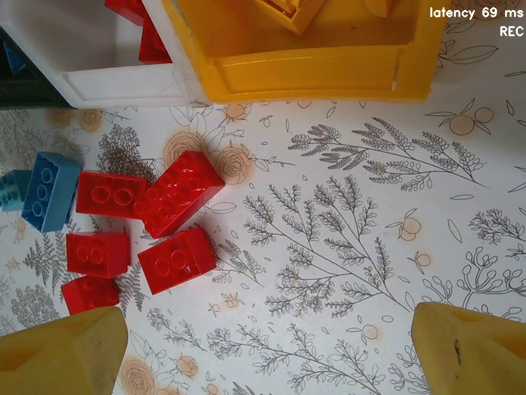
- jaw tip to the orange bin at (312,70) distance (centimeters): 12
